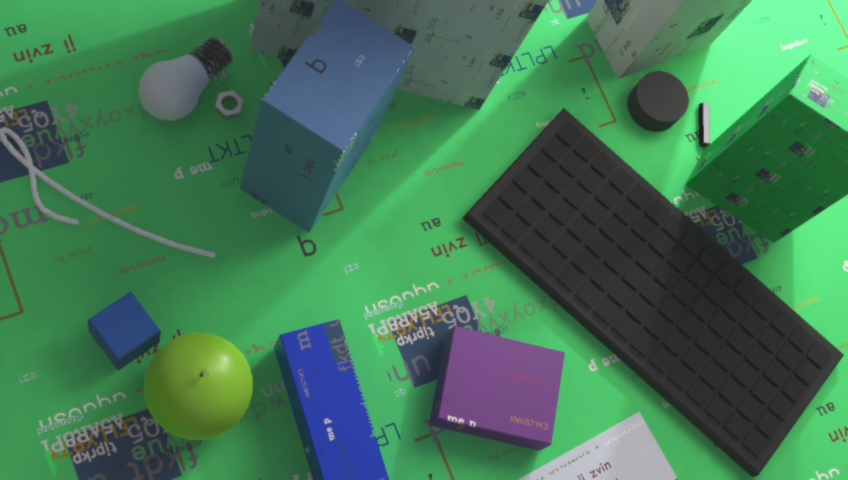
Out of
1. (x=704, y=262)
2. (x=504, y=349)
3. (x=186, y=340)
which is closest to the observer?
(x=186, y=340)

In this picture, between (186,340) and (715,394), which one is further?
(715,394)

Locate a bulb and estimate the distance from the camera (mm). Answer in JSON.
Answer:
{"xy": [182, 80], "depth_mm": 942}

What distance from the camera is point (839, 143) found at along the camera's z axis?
0.905 meters

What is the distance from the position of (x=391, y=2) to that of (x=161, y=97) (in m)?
0.185

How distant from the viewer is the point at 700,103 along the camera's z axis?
42.43 inches

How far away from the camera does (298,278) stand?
3.144ft

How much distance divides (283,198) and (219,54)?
0.408 feet

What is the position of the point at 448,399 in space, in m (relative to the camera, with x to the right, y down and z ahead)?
(0.018, 0.116, 0.924)

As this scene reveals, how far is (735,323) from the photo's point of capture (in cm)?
101.1

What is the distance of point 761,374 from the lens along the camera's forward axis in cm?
100.2

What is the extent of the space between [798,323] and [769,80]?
0.222 meters

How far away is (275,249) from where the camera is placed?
961 mm

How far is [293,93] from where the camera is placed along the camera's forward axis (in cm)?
82.5

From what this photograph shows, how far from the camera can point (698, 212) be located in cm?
105.1

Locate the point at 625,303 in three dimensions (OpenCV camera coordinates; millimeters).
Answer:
(157, 49, 992)

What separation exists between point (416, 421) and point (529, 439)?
8.4cm

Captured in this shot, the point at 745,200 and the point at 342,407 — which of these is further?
the point at 745,200
